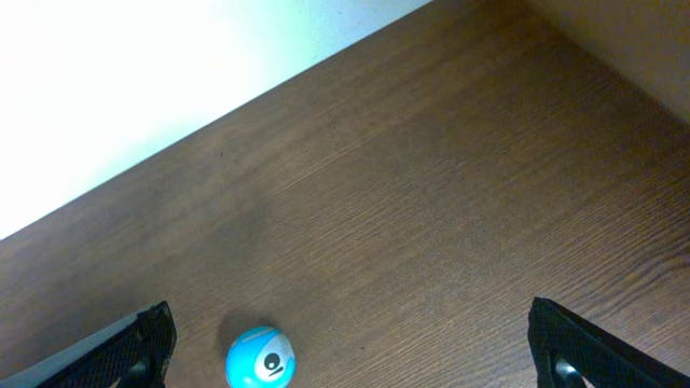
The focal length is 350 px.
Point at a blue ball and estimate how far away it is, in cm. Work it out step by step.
Position in the image: (260, 362)
Edges: (228, 357), (293, 357)
Span in the image = 293 − 228 = 65 px
Actual span ≈ 5.5 cm
Depth = focal length × actual span ÷ span in the image = 350 × 5.5 ÷ 65 = 29.6 cm
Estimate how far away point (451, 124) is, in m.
0.405
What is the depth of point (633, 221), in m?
0.328
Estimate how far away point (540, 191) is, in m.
0.355
